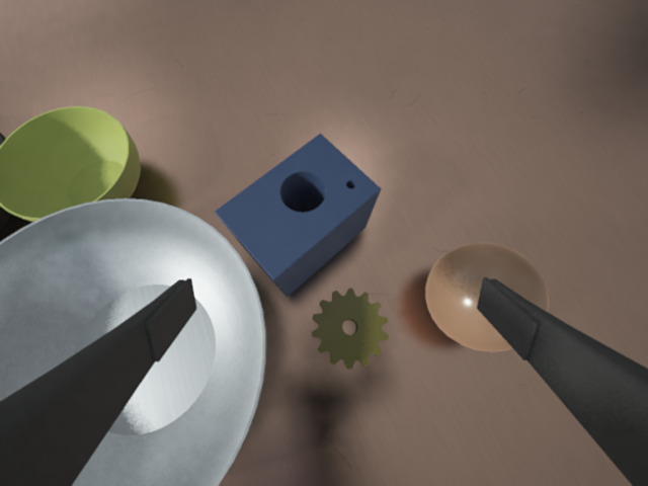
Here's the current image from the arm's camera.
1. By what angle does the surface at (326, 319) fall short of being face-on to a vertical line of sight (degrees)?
0
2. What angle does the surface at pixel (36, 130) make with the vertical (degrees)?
5
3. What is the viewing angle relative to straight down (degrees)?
19
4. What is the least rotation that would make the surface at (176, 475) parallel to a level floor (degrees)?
44
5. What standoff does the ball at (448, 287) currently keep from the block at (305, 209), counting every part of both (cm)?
5
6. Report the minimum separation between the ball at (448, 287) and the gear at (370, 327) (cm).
3
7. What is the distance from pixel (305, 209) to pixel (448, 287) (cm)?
12
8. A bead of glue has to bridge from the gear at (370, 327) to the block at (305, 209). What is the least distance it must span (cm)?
2
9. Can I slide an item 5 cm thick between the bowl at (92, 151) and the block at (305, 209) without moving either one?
yes
